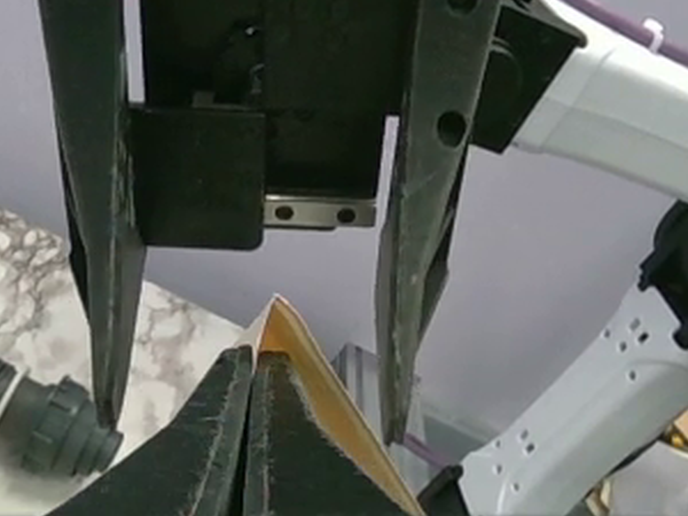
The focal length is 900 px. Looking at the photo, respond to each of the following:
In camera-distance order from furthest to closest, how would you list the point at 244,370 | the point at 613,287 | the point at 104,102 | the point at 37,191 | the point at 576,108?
1. the point at 613,287
2. the point at 37,191
3. the point at 576,108
4. the point at 104,102
5. the point at 244,370

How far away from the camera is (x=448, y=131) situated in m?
0.242

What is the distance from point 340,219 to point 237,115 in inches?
2.09

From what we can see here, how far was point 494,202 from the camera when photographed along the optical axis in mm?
844

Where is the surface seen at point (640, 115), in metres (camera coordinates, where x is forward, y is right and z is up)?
(0.390, 0.127, 0.061)

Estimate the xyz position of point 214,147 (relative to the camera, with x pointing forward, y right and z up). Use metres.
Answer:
(0.262, -0.038, 0.032)

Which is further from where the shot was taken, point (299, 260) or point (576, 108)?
point (299, 260)

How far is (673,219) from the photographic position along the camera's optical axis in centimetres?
52.3

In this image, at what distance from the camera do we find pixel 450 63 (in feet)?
0.764

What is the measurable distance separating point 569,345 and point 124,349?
0.765m

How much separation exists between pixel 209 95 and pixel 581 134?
18.6 centimetres

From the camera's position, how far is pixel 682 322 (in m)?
0.503

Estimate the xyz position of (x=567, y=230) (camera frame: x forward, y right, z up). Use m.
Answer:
(0.858, 0.210, 0.026)

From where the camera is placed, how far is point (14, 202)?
2.736 feet

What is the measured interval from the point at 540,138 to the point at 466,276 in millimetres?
516

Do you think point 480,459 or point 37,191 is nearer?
point 480,459

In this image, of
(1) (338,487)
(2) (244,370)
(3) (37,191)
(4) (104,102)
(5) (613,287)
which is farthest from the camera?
(5) (613,287)

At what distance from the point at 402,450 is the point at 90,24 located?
694mm

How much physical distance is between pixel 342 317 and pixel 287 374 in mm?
787

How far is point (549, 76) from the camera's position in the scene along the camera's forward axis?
1.172ft

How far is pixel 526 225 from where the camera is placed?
856 mm

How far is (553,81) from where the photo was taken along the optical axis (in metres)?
0.363

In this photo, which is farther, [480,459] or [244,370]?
[480,459]
